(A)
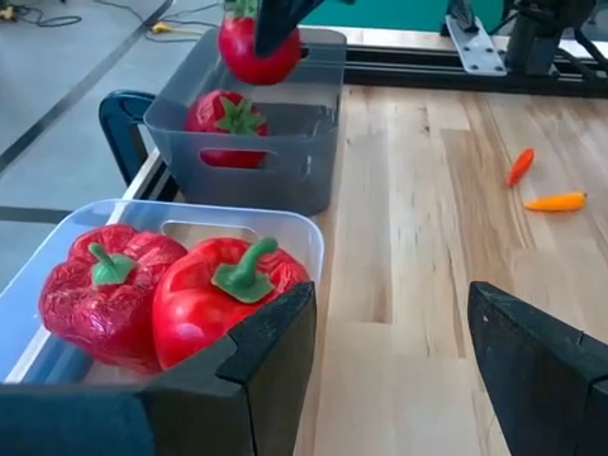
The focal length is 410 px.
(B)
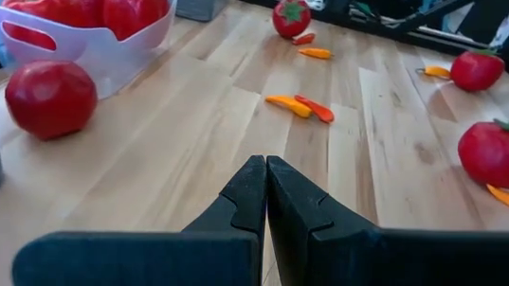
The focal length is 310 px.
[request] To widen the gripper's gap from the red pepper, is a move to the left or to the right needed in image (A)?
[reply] right
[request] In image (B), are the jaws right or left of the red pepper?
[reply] right
